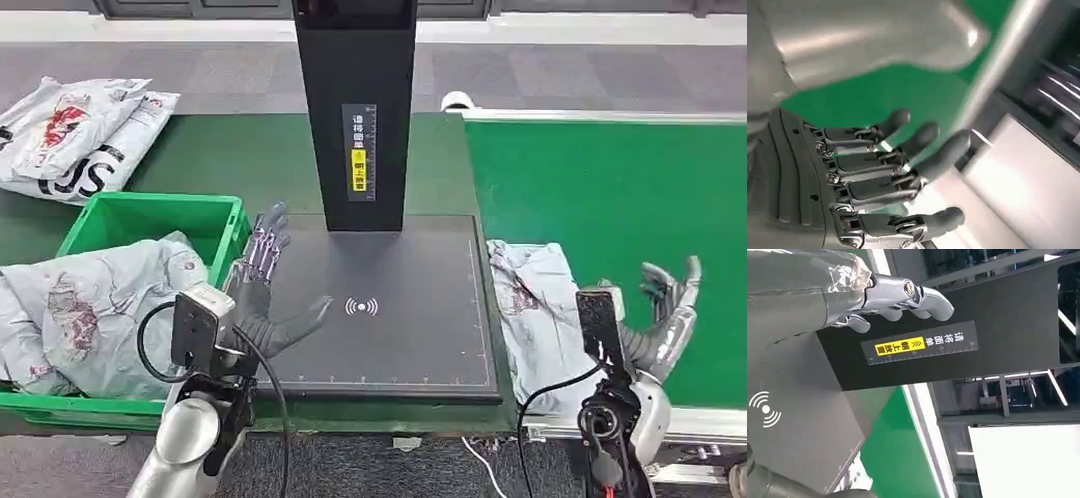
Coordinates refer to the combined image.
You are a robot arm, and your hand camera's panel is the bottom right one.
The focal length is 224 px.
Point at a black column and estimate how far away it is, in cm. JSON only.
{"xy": [985, 306], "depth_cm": 31.9}
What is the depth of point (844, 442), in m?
0.488
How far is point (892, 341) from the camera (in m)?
0.396
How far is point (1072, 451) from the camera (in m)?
2.383
